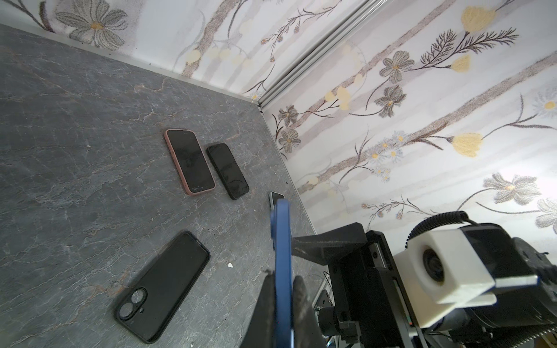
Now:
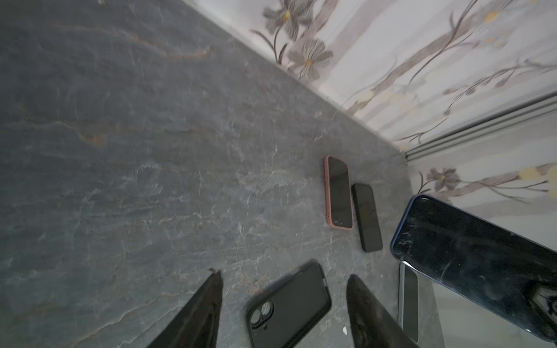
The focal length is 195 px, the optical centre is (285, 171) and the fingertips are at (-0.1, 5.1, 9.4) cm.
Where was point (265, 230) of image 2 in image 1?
[107, 233]
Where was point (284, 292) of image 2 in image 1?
[153, 273]
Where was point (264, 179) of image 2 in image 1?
[83, 184]
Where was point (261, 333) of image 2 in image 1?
[139, 318]
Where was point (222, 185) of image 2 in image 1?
[9, 216]
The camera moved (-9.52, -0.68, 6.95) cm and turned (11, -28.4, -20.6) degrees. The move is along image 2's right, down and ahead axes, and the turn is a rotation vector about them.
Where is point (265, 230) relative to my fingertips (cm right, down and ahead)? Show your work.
Same point in image 1: (107, 233)
Lens distortion: small
With the camera's turn undone = (107, 233) rotated by (-11, 28.4, 20.6) degrees = (218, 215)
Parallax in x = 218 - 265 = -47 px
Pixels from centre = 218 - 285 = -67 px
Depth = (focal length * move right - pixels from centre * move ahead) / parallax = (195 * (-9.52) - (-67) * 6.95) / (-47) = (-1856.4 - (-465.65)) / (-47) = -1390.75 / (-47) = 29.6 cm
Right of the camera: about -3.0 cm
Down from the camera: about 8.3 cm
From the fingertips = (right, down, depth) - fingertips = (-3.0, 8.3, 29.6) - (-0.1, 5.1, 9.4) = (-2.9, 3.2, 20.2) cm
Between the fingers? no
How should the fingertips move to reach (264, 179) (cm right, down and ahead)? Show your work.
Same point in image 1: (83, 184)
Lens distortion: small
With the camera's turn undone = (83, 184) rotated by (-11, 28.4, 20.6) degrees = (222, 175)
Parallax in x = 222 - 264 = -42 px
Pixels from centre = 222 - 285 = -63 px
Depth = (focal length * move right - pixels from centre * move ahead) / parallax = (195 * (-9.52) - (-63) * 6.95) / (-42) = (-1856.4 - (-437.85)) / (-42) = -1418.55 / (-42) = 33.8 cm
Right of the camera: about -3.5 cm
Down from the camera: about 1.3 cm
From the fingertips = (right, down, depth) - fingertips = (-3.5, 1.3, 33.8) - (-0.1, 5.1, 9.4) = (-3.4, -3.8, 24.4) cm
Between the fingers? no
